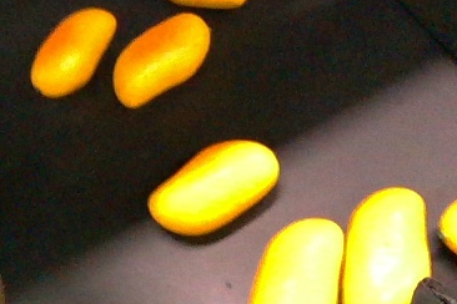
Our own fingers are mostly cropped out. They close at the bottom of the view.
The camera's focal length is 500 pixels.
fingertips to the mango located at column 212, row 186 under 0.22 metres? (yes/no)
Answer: No.
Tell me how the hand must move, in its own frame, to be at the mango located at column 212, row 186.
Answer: Right: 0.027 metres, down: 0.129 metres, forward: 0.261 metres.
